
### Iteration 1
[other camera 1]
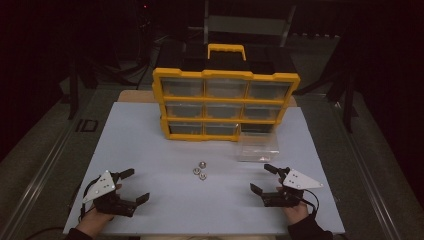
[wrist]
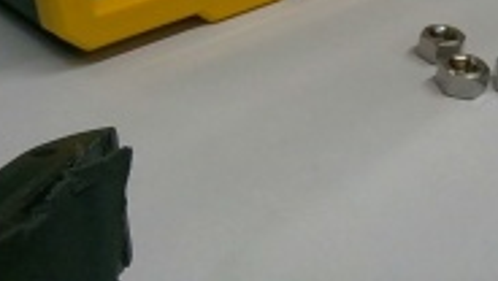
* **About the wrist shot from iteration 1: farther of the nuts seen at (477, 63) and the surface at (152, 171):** The nuts seen at (477, 63).

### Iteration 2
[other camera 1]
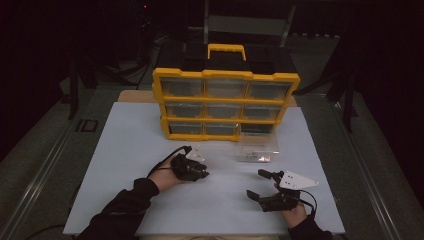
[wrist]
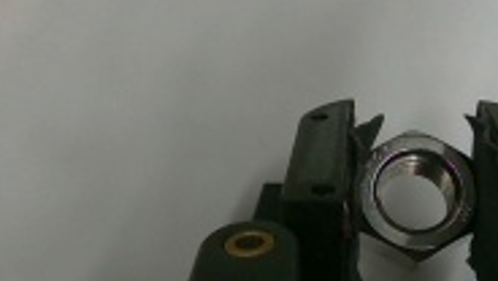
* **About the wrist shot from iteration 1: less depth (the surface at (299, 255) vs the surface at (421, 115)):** The surface at (299, 255).
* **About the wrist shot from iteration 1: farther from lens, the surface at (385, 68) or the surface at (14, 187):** The surface at (385, 68).

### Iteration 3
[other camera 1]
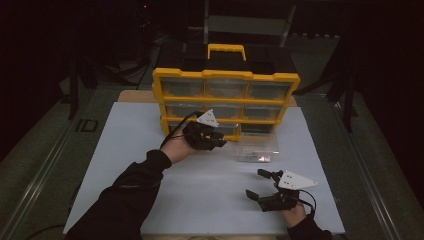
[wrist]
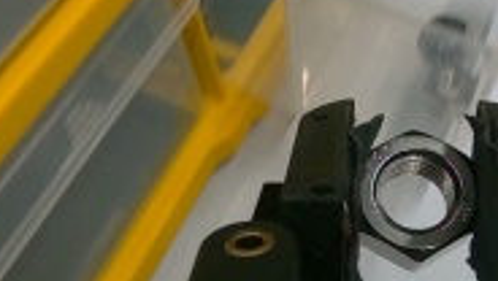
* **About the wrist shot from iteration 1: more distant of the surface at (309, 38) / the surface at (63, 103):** The surface at (309, 38).
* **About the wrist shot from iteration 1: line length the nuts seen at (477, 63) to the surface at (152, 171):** 15cm.
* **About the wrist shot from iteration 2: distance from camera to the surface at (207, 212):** 13cm.
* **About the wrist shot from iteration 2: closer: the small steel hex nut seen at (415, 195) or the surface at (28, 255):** The small steel hex nut seen at (415, 195).
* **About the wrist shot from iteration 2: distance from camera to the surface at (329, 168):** 8cm.
